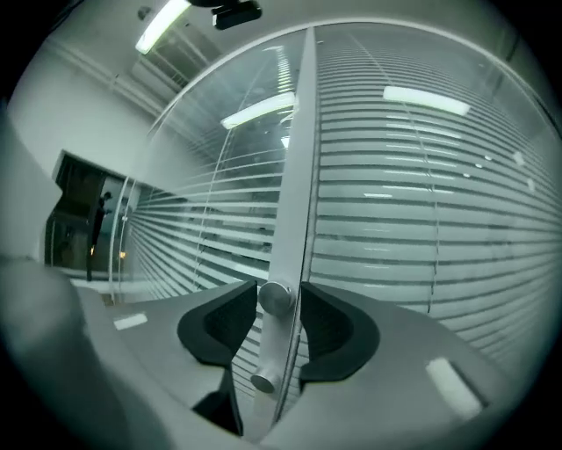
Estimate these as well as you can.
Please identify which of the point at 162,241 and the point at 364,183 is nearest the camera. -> point at 364,183
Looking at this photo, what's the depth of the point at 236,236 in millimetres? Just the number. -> 198
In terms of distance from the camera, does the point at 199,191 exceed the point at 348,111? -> Yes.
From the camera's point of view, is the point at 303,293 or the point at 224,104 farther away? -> point at 224,104
